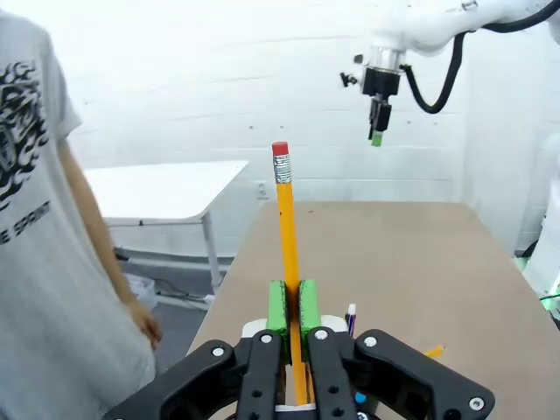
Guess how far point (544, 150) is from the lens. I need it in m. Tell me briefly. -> Measured from the camera, point (544, 150) is 1.374 meters away.
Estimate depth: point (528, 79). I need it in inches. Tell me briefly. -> From the viewpoint of this photo, point (528, 79) is 49.0 inches away.
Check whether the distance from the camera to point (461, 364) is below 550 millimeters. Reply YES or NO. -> YES.
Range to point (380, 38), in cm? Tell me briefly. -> Along the camera's viewing axis, point (380, 38) is 57.4 centimeters out.
